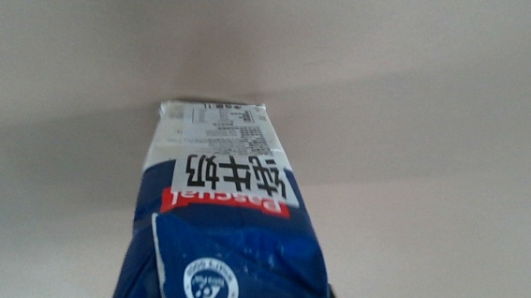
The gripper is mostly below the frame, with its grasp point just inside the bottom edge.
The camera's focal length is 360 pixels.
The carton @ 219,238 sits 2 in from the gripper's fingertips.
